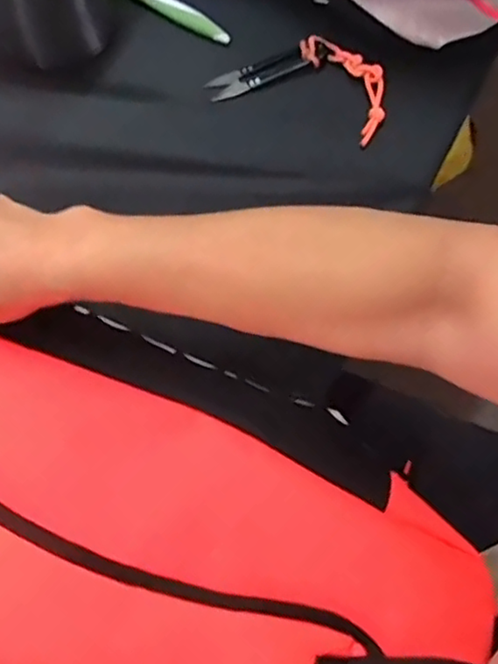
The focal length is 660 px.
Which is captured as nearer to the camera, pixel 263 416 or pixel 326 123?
pixel 263 416

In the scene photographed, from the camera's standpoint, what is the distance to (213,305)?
0.35m

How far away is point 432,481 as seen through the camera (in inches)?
18.69

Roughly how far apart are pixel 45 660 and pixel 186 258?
20.4 cm

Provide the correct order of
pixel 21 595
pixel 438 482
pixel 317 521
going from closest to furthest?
pixel 21 595, pixel 317 521, pixel 438 482

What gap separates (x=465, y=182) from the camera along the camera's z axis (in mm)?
1414

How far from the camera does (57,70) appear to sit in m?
0.53

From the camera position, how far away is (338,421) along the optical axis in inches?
16.87

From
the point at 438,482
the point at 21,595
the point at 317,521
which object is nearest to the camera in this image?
the point at 21,595

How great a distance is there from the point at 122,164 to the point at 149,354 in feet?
0.53

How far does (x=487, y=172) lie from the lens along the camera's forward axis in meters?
1.36

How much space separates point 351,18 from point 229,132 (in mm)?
133

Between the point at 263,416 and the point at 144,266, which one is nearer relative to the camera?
the point at 144,266

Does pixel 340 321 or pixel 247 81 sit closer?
pixel 340 321

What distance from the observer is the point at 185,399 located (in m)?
0.40

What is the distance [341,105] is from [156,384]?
26.8 centimetres

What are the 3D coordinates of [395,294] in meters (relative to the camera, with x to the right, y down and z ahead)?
(0.073, -0.019, 0.324)

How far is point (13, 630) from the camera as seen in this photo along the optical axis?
320 mm

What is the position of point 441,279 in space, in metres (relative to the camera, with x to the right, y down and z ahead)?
(0.094, -0.026, 0.315)

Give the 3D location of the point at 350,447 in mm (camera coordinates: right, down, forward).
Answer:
(66, 75, 425)

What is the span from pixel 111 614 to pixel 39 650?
35mm

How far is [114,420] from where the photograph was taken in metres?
0.39
